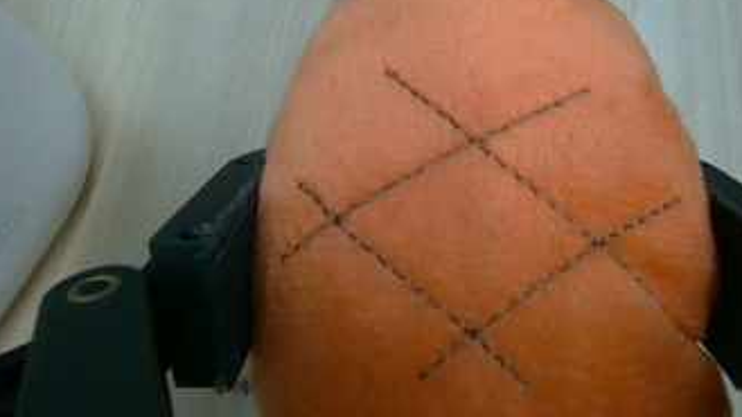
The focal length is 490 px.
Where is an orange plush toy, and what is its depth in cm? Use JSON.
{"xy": [488, 253], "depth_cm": 6.1}
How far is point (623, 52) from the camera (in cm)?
6.9
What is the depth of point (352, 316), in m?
0.06
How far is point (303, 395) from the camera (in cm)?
6.6
